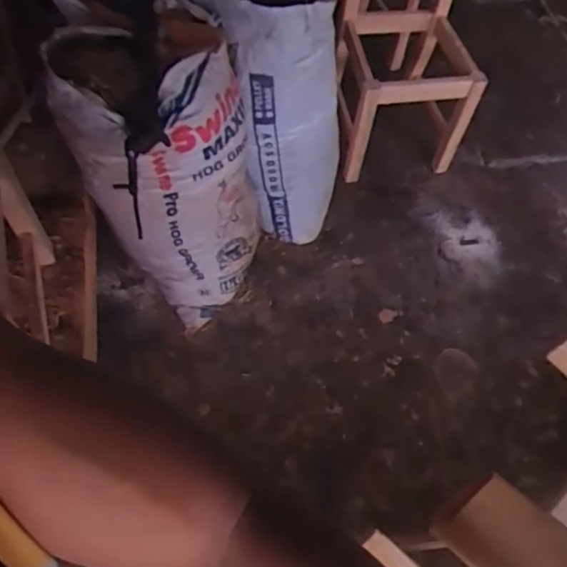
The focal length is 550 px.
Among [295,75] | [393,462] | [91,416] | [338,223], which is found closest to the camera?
[91,416]

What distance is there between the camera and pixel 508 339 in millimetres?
1781

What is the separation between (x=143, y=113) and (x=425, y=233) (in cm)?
119.1

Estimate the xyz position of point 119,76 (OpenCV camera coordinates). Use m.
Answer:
(-0.372, -0.470, 1.258)

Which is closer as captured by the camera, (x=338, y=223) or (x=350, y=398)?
(x=350, y=398)

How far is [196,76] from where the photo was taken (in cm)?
120.8

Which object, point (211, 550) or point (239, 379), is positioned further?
point (239, 379)

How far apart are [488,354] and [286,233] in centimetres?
77.9

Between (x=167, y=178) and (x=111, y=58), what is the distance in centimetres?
29.8

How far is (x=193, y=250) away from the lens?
5.136 feet

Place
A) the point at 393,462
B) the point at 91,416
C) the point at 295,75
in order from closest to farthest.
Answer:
the point at 91,416, the point at 295,75, the point at 393,462

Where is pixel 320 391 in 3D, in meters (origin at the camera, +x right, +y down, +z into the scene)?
(0.111, 0.326, 1.669)

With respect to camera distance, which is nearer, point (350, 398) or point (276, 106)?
point (276, 106)

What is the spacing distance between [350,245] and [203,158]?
2.541 feet

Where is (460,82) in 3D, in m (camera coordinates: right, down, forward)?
(0.590, -0.669, 1.842)

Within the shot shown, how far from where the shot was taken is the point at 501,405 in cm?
166.1

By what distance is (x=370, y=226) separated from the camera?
2.041m

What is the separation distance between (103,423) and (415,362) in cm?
155.7

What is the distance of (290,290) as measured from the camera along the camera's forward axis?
1840 mm

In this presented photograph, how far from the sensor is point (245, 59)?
1.384m

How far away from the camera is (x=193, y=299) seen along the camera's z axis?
1.726 metres

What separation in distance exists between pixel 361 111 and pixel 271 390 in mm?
1001

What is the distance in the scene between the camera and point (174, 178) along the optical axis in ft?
4.467
